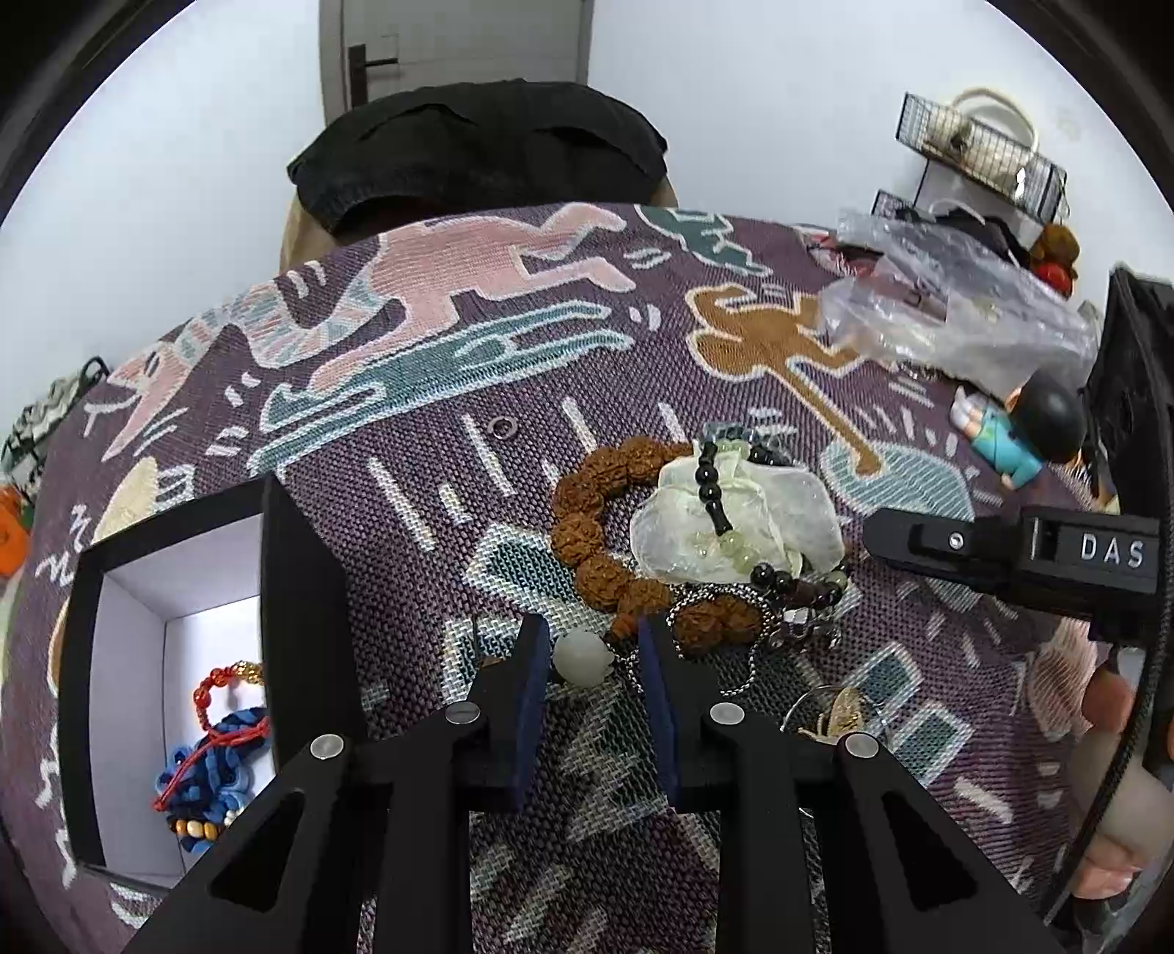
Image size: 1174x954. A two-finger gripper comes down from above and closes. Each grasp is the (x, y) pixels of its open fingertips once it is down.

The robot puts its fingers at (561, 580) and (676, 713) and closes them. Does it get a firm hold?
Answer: No

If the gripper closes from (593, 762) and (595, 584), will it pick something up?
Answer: No

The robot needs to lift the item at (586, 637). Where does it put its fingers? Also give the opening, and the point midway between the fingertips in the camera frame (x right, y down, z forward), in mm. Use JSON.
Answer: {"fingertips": [[560, 621], [610, 713]], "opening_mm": 35, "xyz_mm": [-2, 49, 137]}

